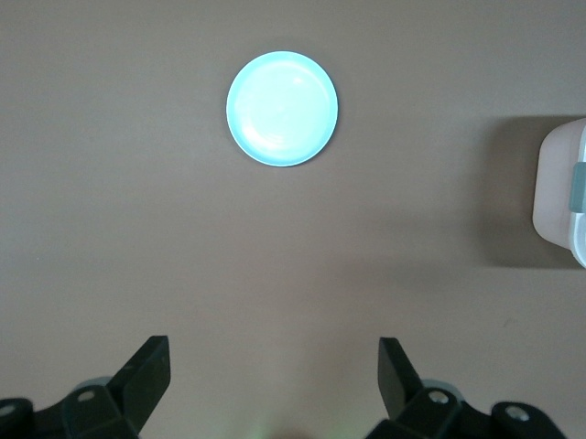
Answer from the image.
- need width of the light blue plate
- I'd say 0.186 metres.
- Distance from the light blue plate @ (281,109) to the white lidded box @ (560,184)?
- Around 0.441 metres, point to point.
